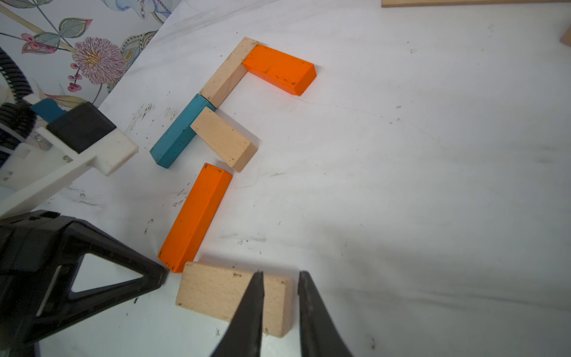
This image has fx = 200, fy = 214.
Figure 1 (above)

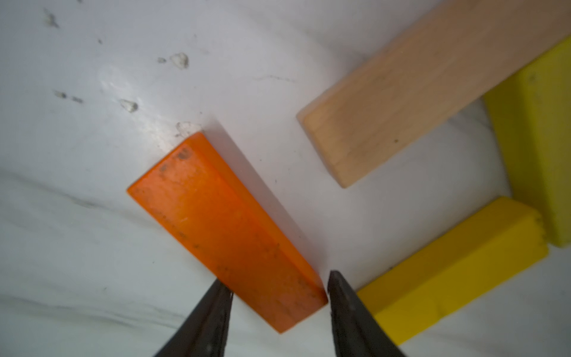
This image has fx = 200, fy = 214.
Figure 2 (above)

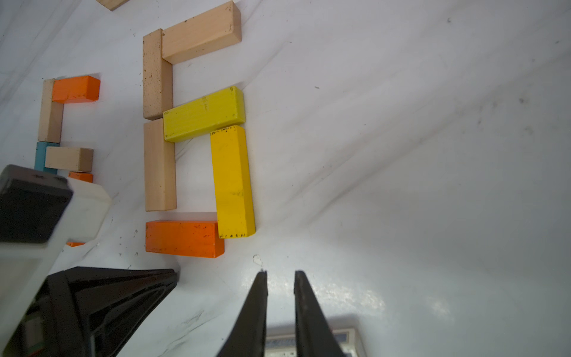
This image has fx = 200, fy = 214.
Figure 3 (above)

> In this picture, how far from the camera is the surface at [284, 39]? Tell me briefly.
Looks like 0.177 meters.
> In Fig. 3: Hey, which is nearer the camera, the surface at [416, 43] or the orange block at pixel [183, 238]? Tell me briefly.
Looks like the surface at [416, 43].
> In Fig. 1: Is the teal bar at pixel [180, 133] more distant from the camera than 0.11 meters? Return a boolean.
true
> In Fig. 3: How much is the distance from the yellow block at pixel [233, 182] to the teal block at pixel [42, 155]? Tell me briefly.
Roughly 0.328 meters in a straight line.
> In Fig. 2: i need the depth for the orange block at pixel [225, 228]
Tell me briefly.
Roughly 0.071 meters.
